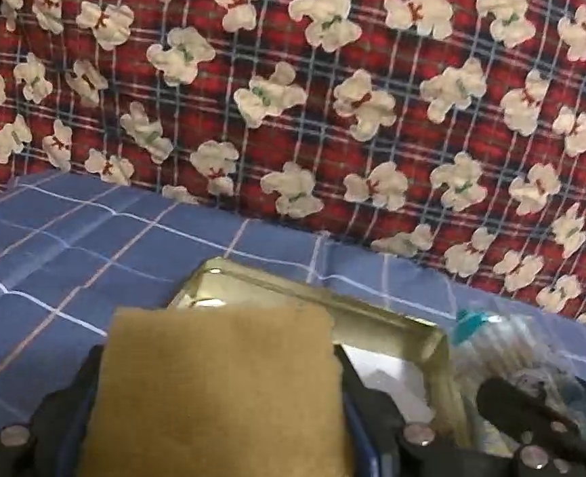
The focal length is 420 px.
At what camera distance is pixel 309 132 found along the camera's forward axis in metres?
0.446

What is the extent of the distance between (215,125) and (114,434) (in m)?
0.413

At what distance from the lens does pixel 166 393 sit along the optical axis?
0.087 meters

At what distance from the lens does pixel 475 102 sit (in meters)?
0.413

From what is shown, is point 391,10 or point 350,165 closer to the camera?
point 391,10

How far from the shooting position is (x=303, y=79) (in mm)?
419

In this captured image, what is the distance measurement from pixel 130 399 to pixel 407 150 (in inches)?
16.63

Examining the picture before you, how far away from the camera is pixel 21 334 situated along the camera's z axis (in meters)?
0.234

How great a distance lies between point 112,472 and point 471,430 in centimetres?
21.2

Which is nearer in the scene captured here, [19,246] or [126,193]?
[19,246]

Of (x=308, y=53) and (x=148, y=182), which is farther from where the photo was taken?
(x=148, y=182)

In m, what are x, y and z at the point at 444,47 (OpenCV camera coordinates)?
(0.169, -0.199, 0.388)

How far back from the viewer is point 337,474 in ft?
0.253

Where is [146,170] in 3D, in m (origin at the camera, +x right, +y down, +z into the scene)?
(-0.187, -0.089, 0.506)

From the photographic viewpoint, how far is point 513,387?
0.147 m

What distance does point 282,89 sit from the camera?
16.86 inches

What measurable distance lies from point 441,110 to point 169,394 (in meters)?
0.424

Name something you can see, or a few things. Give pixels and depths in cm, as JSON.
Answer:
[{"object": "tan sponge", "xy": [219, 409], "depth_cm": 8.6}]
